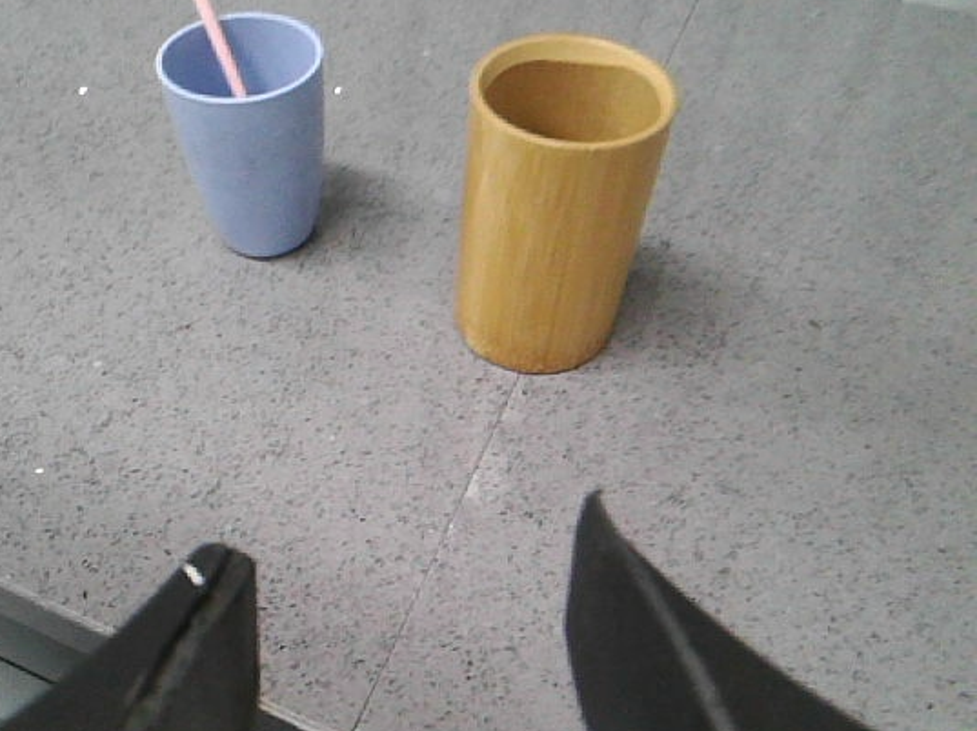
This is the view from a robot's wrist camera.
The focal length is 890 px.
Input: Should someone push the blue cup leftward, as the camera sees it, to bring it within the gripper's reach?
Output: no
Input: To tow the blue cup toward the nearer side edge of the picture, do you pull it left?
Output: yes
